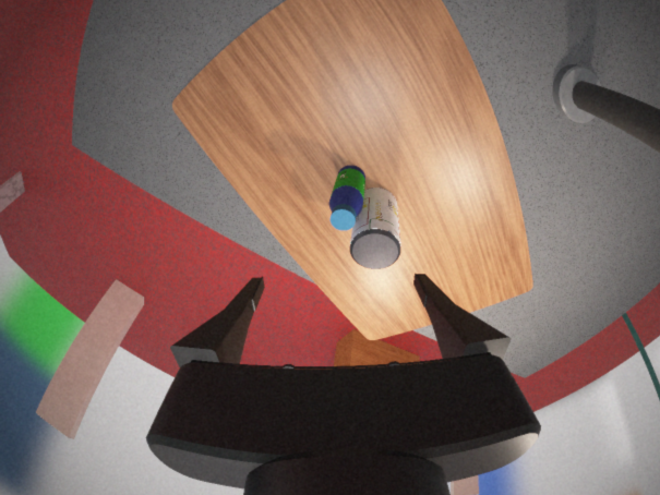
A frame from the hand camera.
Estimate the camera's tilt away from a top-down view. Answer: 40 degrees
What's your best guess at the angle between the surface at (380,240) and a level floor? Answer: 1 degree
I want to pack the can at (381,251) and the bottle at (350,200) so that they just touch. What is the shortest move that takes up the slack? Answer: 0.6 cm
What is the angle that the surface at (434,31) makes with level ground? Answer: 0 degrees
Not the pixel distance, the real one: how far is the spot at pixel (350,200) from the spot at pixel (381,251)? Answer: 7.5 cm
